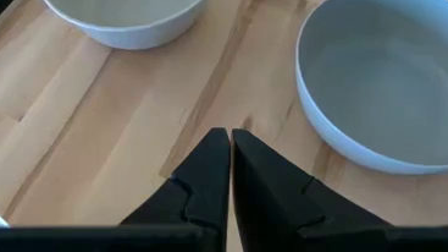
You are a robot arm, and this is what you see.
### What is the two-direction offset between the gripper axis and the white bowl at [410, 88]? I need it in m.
Right 0.181 m, down 0.072 m

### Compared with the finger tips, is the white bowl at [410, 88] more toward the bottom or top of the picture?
Top

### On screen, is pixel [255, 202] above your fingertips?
No

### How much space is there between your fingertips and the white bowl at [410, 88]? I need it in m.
Approx. 0.298 m

